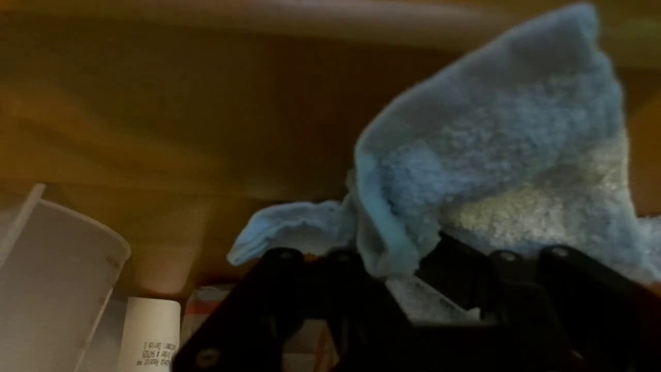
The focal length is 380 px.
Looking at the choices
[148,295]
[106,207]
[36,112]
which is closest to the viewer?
[36,112]

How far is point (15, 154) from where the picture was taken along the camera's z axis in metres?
0.130

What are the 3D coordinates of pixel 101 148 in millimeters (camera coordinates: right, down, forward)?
(-76, -13, 125)

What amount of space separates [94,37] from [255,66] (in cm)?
3.7

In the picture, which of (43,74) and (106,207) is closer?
(43,74)

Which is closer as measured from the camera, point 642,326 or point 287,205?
point 642,326

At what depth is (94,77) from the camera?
0.098 metres

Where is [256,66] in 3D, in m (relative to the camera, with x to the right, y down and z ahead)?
(-0.019, -0.030, 0.093)

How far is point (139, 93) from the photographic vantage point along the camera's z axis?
0.102m

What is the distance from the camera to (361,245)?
4.94 inches

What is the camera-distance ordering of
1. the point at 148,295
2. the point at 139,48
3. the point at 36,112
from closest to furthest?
1. the point at 139,48
2. the point at 36,112
3. the point at 148,295

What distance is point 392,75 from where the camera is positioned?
0.308ft

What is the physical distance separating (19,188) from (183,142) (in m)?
0.084

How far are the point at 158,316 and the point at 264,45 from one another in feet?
1.000

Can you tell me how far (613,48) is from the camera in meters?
0.086

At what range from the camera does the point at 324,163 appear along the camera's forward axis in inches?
5.00

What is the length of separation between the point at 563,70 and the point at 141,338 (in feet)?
1.142

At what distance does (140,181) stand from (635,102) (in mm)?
158

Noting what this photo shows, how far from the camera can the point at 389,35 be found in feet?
0.275

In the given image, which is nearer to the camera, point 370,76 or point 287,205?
point 370,76

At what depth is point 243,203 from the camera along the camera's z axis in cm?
15.6

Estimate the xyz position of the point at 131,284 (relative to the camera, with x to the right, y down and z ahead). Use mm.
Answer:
(-148, 72, 281)

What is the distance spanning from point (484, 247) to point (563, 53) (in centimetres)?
7.0
